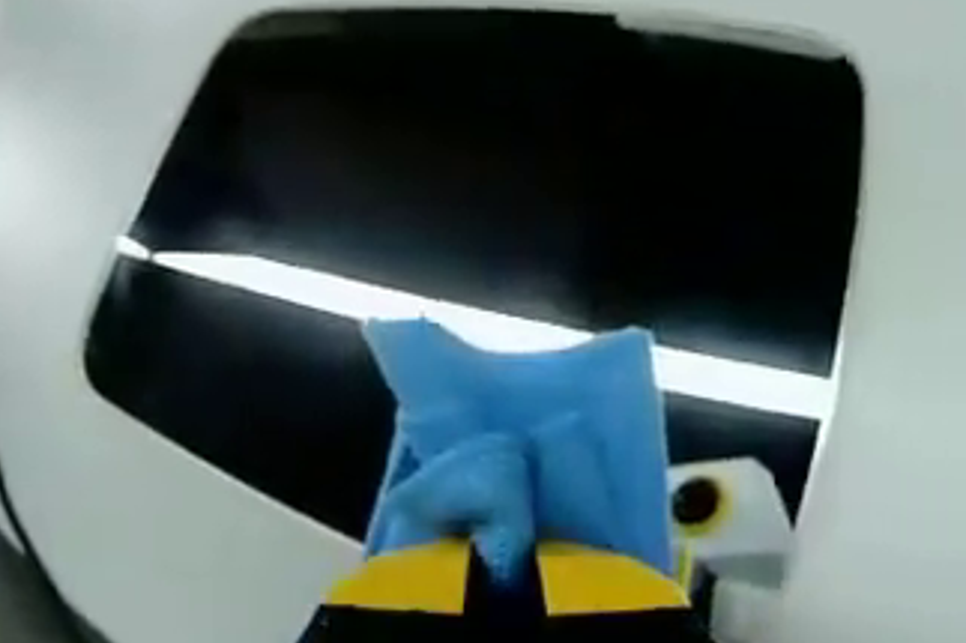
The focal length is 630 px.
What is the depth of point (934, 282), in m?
0.123
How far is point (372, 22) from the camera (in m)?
0.209
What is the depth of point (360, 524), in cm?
14.4
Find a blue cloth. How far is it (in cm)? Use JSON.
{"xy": [515, 453], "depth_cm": 10.9}
